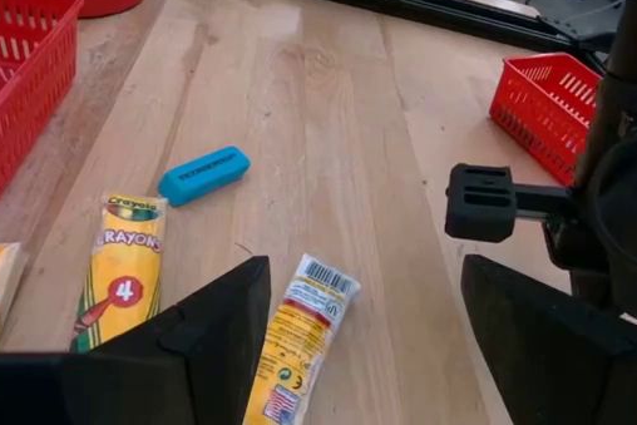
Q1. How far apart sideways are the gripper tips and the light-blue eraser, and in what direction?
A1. Left by 8.9 cm.

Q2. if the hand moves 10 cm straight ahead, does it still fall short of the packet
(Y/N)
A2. N.

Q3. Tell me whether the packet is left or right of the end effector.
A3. Left.

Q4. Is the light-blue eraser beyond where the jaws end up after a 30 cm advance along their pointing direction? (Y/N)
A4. N.

